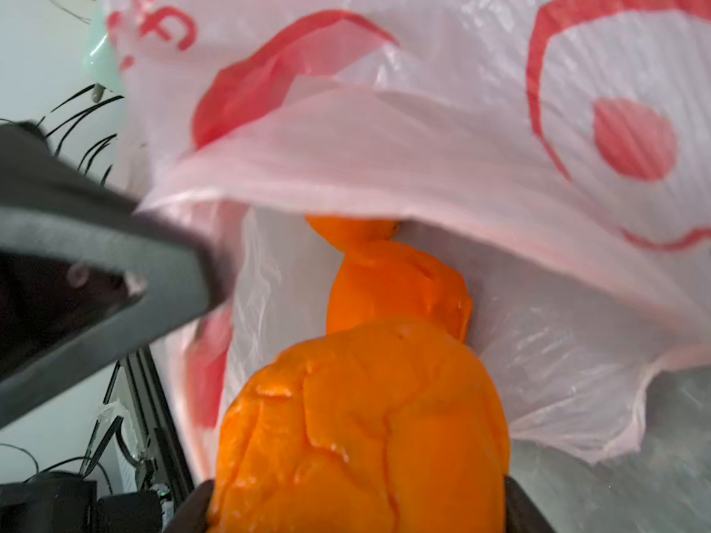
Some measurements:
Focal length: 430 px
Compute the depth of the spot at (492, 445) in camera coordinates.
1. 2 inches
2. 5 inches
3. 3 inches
3. 3 inches

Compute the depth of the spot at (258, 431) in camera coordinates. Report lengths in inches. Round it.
3 inches

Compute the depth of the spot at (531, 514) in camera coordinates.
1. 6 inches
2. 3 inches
2. 3 inches

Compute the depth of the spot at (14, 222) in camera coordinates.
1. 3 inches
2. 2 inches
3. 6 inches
1. 3 inches

